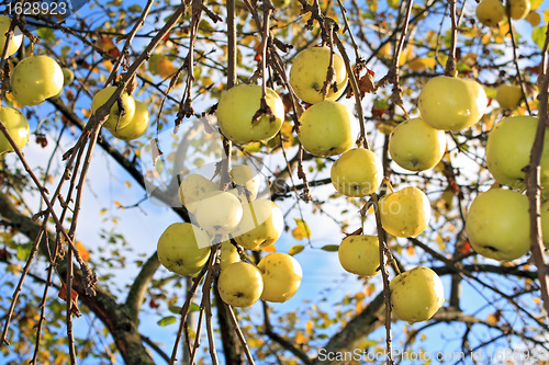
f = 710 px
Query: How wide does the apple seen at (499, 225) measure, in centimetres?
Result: About 6.6 centimetres
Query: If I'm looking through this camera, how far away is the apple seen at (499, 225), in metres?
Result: About 0.644 metres
